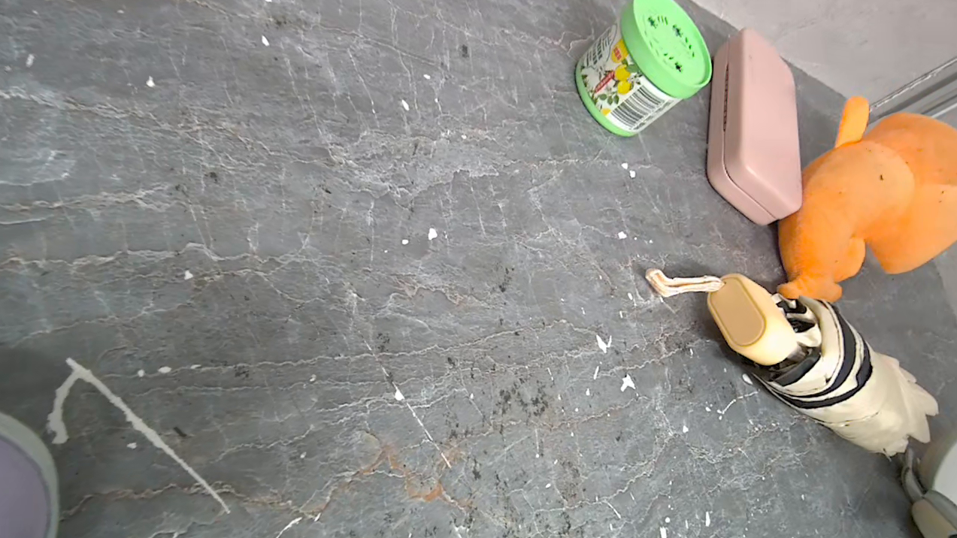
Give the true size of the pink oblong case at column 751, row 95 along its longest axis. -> 159 mm end to end.
